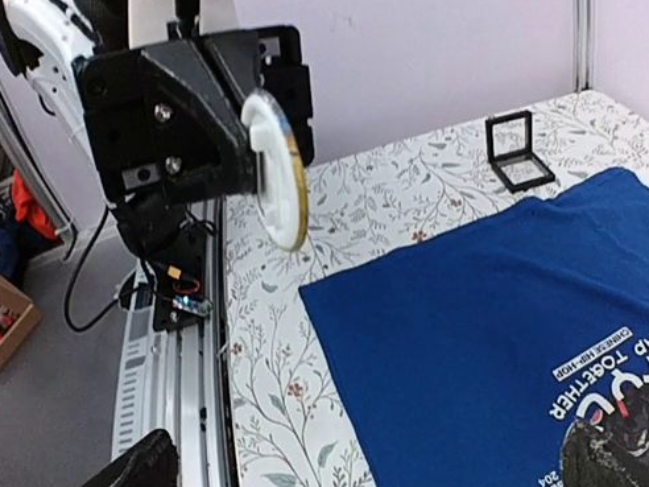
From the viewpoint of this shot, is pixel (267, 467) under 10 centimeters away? No
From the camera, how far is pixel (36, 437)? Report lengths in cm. 44.4 centimeters
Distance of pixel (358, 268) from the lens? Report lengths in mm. 522 millimeters
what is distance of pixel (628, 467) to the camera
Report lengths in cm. 6.4 centimeters
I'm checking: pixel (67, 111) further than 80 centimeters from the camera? No
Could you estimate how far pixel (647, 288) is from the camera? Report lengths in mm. 383 millimeters
